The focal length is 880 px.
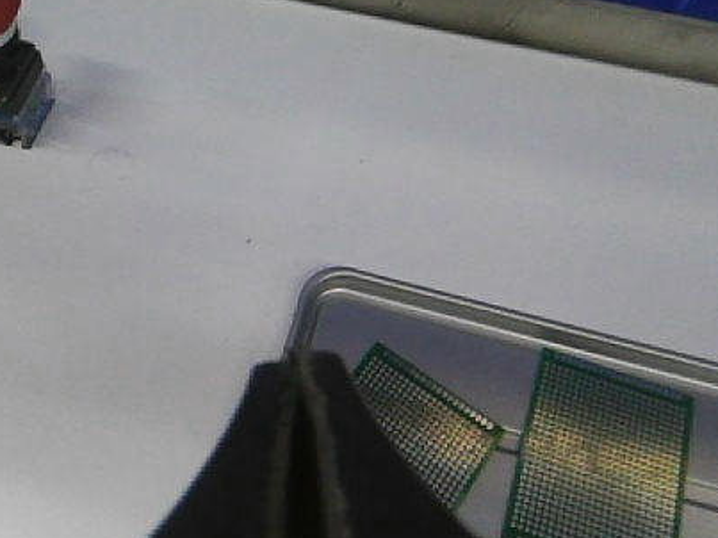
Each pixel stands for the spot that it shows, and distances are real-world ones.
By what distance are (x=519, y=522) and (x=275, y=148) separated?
0.192 metres

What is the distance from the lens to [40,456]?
1.075ft

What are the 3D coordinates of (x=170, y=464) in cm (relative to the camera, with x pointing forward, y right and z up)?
(33.2, -7.1, -7.2)

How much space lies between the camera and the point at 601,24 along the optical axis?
437mm

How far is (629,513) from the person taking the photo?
33.9 cm

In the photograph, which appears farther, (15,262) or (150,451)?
(15,262)

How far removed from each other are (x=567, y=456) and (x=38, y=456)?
0.198 meters

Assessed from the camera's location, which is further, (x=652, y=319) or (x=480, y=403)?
(x=652, y=319)

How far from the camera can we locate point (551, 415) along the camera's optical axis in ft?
1.160

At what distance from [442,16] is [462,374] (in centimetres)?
19.6

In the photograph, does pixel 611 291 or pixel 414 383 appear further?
pixel 611 291

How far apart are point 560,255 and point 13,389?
9.25 inches

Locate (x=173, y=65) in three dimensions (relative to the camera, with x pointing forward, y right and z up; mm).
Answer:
(430, -93, 103)

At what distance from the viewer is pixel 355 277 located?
0.369 m

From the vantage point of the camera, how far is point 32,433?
0.332 m

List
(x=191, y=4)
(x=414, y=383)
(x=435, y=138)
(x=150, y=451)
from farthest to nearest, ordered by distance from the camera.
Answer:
(x=191, y=4) > (x=435, y=138) > (x=414, y=383) > (x=150, y=451)

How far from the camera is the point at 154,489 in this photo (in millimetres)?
326

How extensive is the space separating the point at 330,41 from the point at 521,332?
0.181m

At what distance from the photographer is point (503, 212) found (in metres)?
0.403

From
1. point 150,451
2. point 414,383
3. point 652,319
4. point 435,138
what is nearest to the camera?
point 150,451

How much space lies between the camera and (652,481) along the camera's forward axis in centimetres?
34.6

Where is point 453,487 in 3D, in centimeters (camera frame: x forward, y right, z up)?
(33.6, 3.4, -7.9)

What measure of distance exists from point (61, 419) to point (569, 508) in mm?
191
